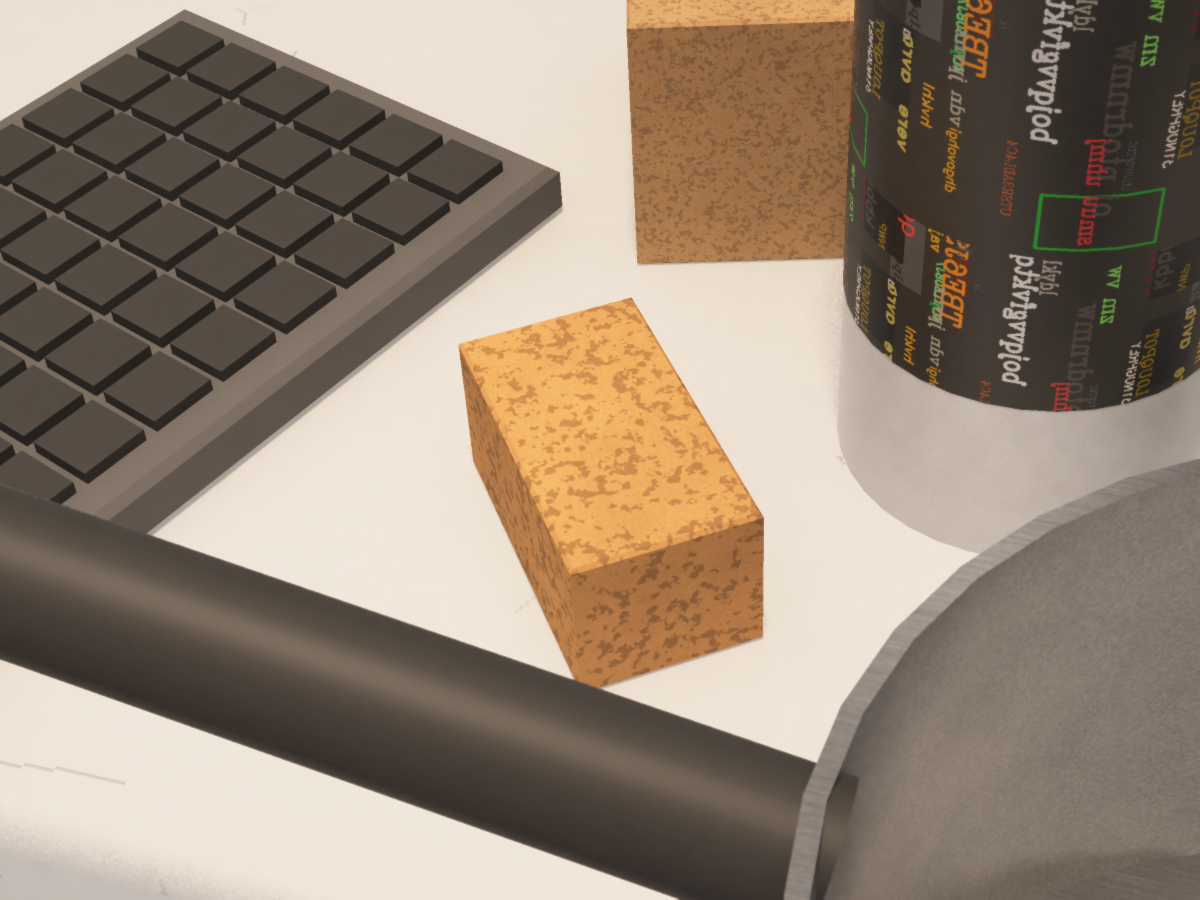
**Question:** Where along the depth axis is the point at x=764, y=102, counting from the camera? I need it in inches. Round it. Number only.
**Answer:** 17

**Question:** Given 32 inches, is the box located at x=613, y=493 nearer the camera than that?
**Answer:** Yes.

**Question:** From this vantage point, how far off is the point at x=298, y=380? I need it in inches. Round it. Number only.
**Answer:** 17

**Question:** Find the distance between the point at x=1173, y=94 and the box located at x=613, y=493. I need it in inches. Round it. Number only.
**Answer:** 5

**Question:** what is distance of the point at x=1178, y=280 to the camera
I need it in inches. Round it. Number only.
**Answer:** 14

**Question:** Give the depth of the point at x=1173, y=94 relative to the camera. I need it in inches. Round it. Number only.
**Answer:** 13

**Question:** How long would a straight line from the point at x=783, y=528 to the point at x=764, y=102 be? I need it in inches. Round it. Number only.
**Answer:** 4

